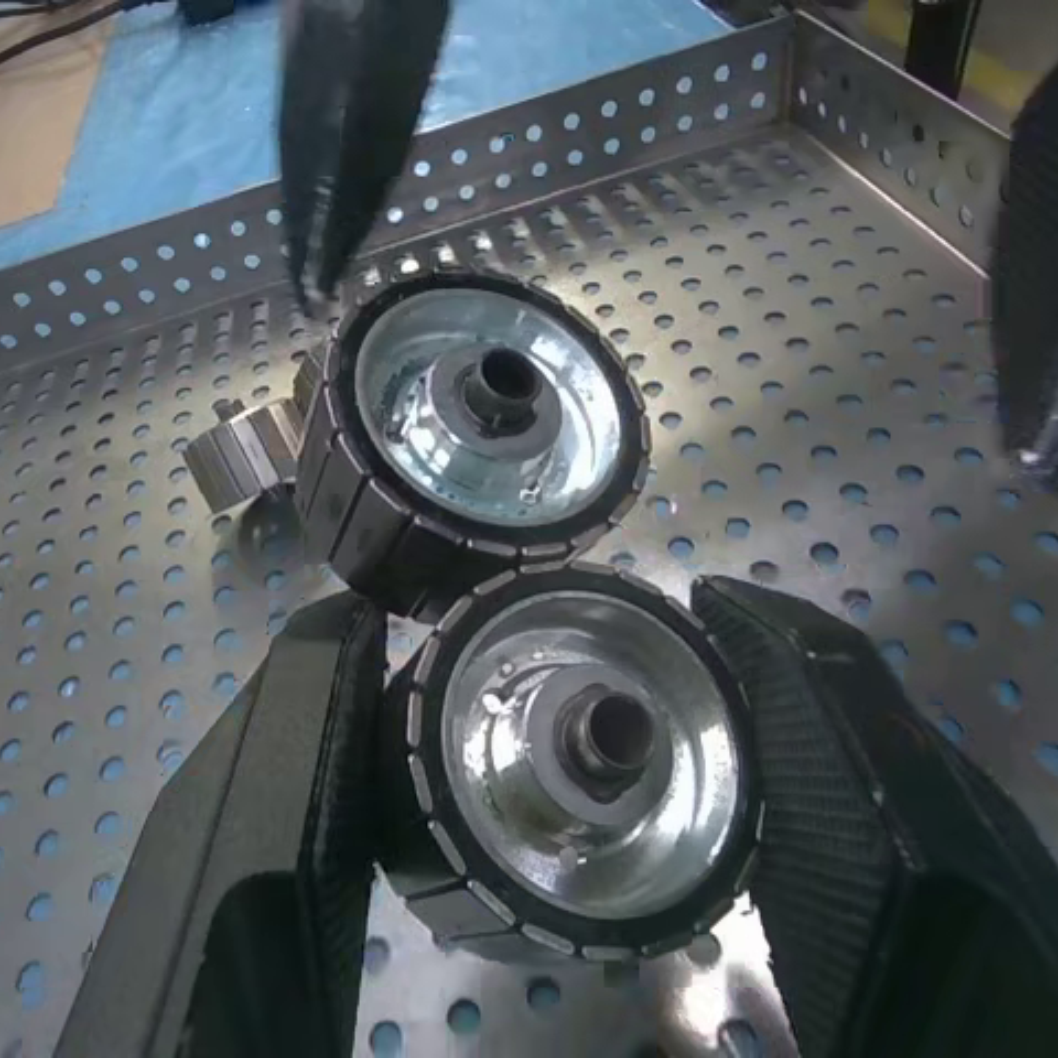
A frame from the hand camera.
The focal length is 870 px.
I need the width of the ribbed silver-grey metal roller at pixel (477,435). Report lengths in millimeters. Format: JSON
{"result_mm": 43}

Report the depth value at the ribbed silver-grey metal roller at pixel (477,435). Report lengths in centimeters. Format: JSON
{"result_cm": 9.2}

